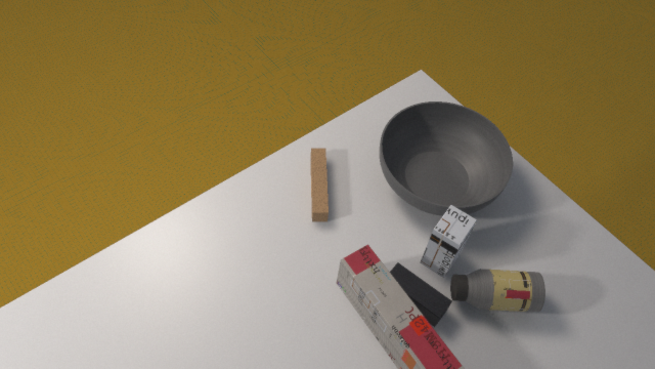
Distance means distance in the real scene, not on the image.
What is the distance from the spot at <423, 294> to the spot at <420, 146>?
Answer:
23.0 cm
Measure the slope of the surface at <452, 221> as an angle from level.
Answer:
0 degrees
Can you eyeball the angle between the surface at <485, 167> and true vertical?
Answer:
51 degrees
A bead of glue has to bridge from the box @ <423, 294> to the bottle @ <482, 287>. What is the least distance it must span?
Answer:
0.5 cm
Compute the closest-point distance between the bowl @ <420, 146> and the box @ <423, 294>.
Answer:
7.4 cm
